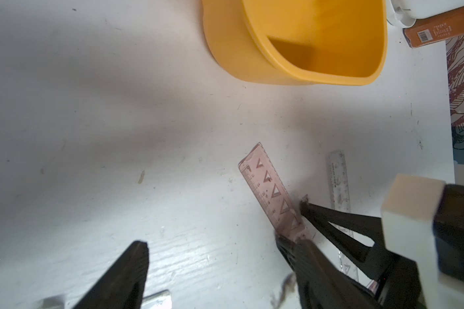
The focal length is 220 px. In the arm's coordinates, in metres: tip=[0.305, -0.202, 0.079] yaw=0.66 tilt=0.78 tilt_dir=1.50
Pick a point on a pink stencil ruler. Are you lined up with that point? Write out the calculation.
Pink stencil ruler: pixel (258, 170)
Going straight down, the gripper lands at: (168, 209)
Error right in the picture ≈ 0.081 m
Error up in the picture ≈ 0.019 m
Picture right, in the arm's axes = (cos(yaw), sin(yaw)) = (cos(0.66), sin(0.66)) = (0.790, 0.613)
Picture up, in the arm's axes = (-sin(yaw), cos(yaw)) = (-0.613, 0.790)
Move = error right · picture right + error up · picture up = 0.081 · (0.790, 0.613) + 0.019 · (-0.613, 0.790) = (0.052, 0.065) m
Goal = tip + move = (0.305, -0.202) + (0.052, 0.065) = (0.357, -0.137) m
Length of the move = √(0.052² + 0.065²) = 0.083 m
Lined up (within 0.02 m)? 0.083 ≥ 0.02, so no
